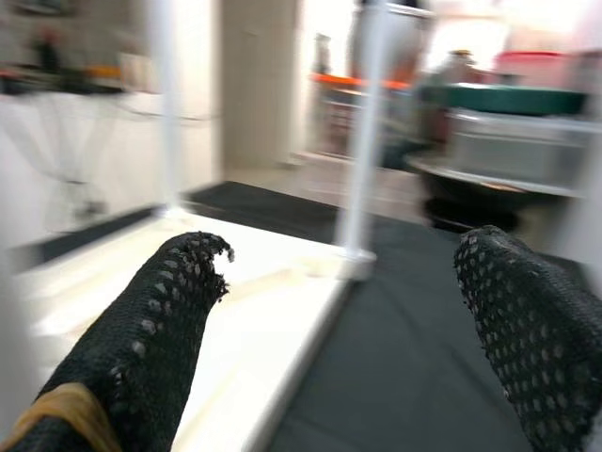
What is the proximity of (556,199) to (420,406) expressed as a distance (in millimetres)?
703

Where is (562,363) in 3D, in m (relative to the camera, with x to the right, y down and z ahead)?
(0.043, 0.024, 0.064)

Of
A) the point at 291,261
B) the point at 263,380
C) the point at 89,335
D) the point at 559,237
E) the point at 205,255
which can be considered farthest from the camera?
the point at 559,237

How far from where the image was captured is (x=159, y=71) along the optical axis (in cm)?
58.4

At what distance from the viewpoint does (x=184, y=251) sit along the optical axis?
0.084 m

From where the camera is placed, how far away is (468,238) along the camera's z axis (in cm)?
9.5

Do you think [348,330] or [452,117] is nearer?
[348,330]

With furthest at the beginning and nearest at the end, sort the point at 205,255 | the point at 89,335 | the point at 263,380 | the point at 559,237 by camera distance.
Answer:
the point at 559,237 > the point at 263,380 > the point at 205,255 > the point at 89,335

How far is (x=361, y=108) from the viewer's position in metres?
0.510

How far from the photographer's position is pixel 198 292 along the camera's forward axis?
0.273 feet

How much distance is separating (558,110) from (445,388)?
2.364 ft

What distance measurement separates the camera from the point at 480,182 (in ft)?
2.885

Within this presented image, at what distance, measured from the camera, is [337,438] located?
34.2 centimetres

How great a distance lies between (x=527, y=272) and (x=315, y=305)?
1.438 ft

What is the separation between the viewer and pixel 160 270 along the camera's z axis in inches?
3.01

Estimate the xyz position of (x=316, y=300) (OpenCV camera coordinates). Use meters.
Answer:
(0.018, 0.106, 0.510)

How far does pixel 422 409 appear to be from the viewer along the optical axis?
1.248ft

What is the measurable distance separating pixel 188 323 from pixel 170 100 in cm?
60.0

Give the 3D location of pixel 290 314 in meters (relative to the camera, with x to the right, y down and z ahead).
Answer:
(-0.016, 0.118, 0.481)

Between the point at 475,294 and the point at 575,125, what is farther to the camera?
the point at 575,125

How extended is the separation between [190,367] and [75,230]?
71.6 centimetres

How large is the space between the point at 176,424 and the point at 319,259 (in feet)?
1.735

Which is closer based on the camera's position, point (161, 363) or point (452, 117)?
point (161, 363)
